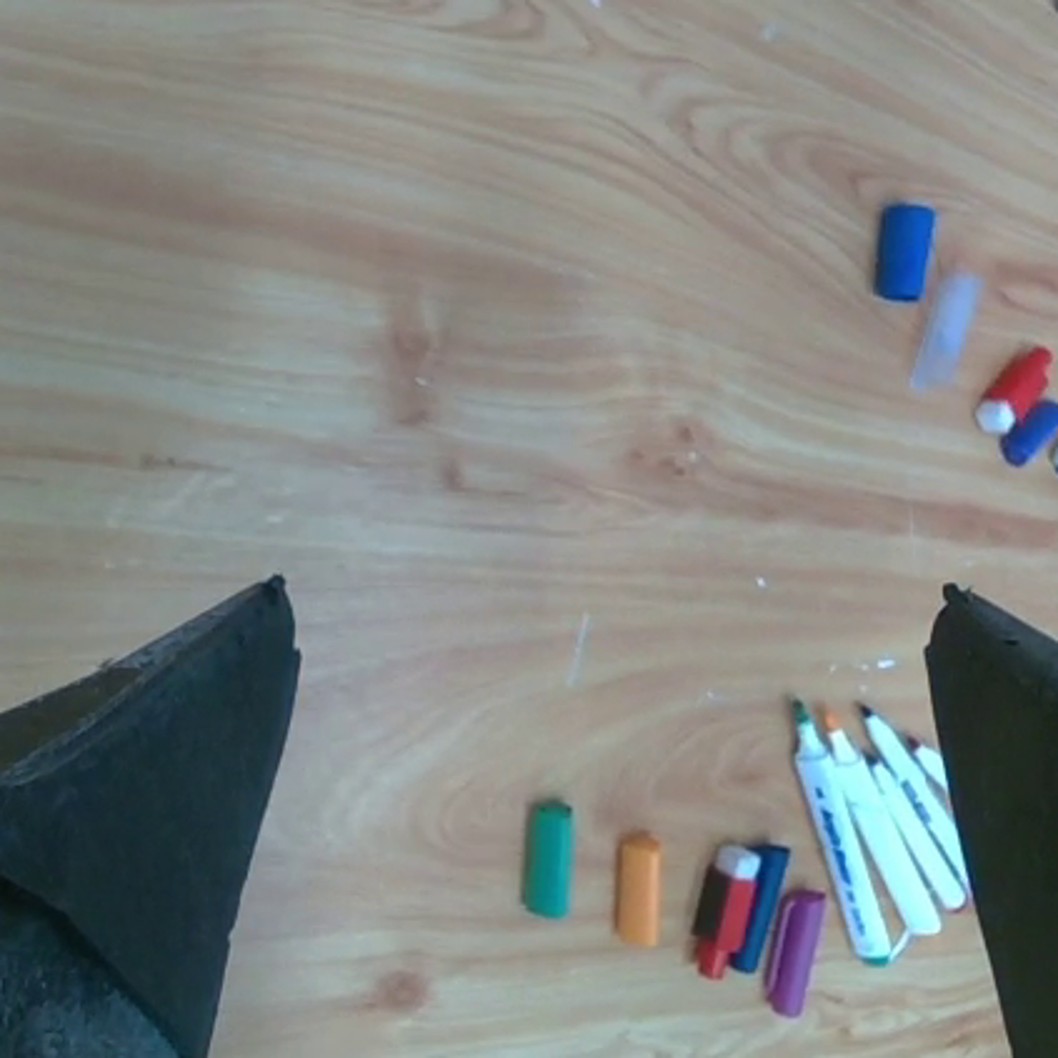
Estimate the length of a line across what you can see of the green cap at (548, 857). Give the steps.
Actual span ~ 3.3 cm
Opposite edges: (544, 916), (553, 802)
Span in the image = sqrt((553 - 544)**2 + (916 - 802)**2) = 114 px
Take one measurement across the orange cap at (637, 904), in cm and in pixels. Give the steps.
Actual span ~ 3.3 cm
Opposite edges: (637, 834), (637, 944)
Span in the image = 944 - 834 = 110 px
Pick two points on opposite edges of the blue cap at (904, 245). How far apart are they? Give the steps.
Actual span ~ 3.2 cm
Opposite edges: (897, 298), (911, 204)
Span in the image = sqrt((911 - 897)**2 + (298 - 204)**2) = 95 px
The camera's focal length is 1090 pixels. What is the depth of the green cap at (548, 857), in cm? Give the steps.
Depth = focal length * actual span / span in the image = 1090 * 3.3 / 114 = 31.6 cm
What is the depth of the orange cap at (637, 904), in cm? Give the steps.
Depth = focal length * actual span / span in the image = 1090 * 3.3 / 110 = 32.7 cm
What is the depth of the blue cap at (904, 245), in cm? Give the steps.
Depth = focal length * actual span / span in the image = 1090 * 3.2 / 95 = 36.7 cm
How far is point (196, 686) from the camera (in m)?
0.110
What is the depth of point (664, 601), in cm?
33.4
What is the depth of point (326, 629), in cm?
27.5
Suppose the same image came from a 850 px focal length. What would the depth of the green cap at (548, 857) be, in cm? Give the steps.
Depth = focal length * actual span / span in the image = 850 * 3.3 / 114 = 24.6 cm
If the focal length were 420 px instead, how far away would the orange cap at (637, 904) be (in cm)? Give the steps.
Depth = focal length * actual span / span in the image = 420 * 3.3 / 110 = 12.6 cm
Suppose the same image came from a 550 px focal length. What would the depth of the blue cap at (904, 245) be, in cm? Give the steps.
Depth = focal length * actual span / span in the image = 550 * 3.2 / 95 = 18.5 cm
